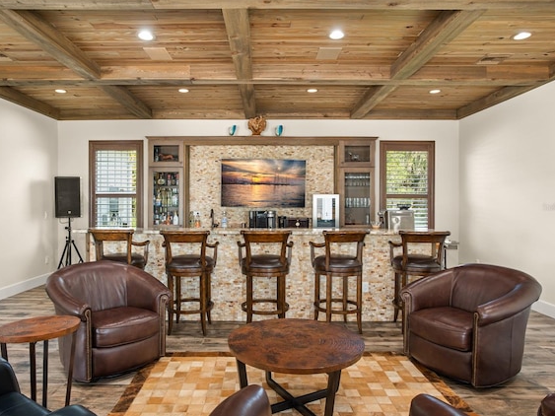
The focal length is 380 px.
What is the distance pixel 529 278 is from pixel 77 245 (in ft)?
22.3

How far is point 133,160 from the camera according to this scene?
273 inches

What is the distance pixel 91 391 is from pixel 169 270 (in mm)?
1395

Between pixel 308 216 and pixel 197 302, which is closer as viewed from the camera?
pixel 197 302

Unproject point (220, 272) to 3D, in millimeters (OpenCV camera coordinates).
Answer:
(-674, 757, 4400)

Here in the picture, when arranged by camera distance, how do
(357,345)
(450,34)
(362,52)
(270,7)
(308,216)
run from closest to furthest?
(357,345), (270,7), (450,34), (362,52), (308,216)

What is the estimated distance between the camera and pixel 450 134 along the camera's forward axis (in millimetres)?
7107

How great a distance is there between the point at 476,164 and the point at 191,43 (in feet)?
16.6

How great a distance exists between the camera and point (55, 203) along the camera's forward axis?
6.22m

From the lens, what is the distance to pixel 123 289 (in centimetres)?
334

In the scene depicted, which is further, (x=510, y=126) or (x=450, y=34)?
(x=510, y=126)

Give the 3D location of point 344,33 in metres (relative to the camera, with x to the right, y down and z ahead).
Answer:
(0.65, -1.71, 3.72)

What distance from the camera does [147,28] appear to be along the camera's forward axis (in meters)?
3.53

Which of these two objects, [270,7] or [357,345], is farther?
[270,7]

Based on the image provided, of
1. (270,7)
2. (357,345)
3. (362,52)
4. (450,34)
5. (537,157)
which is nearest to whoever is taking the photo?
(357,345)

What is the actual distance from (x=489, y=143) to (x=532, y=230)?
5.47 feet

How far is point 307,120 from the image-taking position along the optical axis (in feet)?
22.8

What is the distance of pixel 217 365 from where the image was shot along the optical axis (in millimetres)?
3151

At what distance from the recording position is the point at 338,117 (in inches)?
273

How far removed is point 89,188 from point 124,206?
73 cm

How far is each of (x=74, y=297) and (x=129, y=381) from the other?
0.80 m

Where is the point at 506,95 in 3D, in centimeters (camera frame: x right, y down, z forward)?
(330, -163, 559)

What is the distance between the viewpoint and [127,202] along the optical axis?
6.95 m
